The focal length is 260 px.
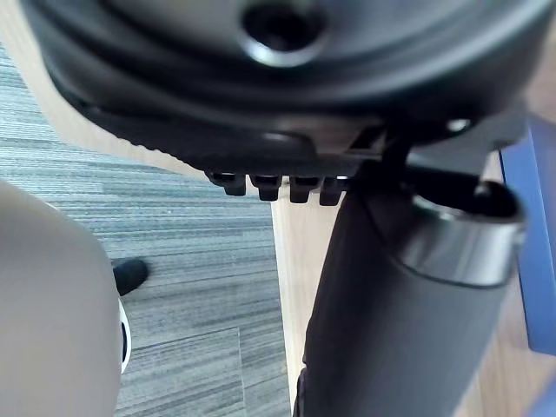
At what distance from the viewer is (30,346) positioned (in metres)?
0.150

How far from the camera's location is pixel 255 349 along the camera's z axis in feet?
2.096

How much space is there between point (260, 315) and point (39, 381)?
20.76 inches

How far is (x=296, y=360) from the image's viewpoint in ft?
2.132

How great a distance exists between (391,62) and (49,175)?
25.86 inches

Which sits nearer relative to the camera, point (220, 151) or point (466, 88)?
point (466, 88)

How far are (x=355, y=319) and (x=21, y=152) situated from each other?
26.81 inches

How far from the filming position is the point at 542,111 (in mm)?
297

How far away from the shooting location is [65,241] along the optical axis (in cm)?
19.4

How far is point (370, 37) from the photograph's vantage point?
0.038m

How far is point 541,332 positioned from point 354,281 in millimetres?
420

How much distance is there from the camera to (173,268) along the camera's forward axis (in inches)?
22.57

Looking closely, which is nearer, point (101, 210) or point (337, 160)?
point (337, 160)

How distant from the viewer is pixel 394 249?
0.150 ft

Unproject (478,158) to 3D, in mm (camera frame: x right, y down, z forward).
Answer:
(34, -11, 46)

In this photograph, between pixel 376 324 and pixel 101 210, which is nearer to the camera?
pixel 376 324

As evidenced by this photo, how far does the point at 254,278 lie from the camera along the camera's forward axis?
0.657 metres

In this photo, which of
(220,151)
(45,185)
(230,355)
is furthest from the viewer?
(230,355)

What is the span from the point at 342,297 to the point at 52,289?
8.18 inches

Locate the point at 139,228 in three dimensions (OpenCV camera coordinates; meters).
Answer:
(-0.318, 0.015, 0.551)

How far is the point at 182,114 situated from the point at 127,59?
0.45 inches

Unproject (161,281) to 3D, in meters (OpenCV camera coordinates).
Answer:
(-0.276, 0.128, 0.560)

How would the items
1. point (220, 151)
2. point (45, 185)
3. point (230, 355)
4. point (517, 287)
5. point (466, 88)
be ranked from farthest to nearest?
point (230, 355) > point (45, 185) > point (517, 287) > point (220, 151) > point (466, 88)
